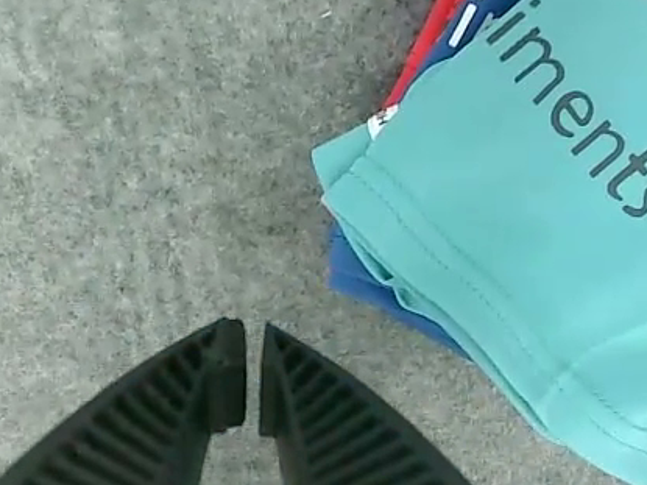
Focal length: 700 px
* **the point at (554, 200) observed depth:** 20 cm
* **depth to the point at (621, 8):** 19 cm
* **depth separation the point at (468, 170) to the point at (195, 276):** 5 cm
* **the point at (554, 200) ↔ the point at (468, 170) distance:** 3 cm
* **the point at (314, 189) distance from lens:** 24 cm
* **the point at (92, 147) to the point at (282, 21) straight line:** 7 cm
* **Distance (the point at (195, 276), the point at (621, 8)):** 15 cm
